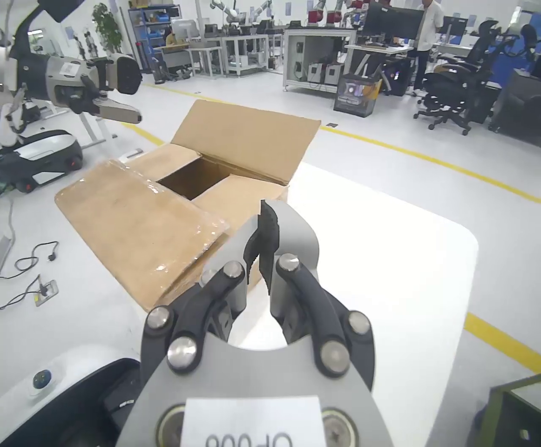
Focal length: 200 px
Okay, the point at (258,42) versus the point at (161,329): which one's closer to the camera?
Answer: the point at (161,329)
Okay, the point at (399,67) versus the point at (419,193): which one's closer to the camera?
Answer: the point at (419,193)
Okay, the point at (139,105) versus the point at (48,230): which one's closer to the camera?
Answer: the point at (48,230)
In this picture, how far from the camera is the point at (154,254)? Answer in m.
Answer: ~0.22 meters
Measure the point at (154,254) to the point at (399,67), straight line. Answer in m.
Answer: ~4.43 meters
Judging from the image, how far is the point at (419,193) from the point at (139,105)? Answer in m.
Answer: ~3.98 meters
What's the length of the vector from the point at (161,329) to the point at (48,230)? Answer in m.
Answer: ~1.89 meters
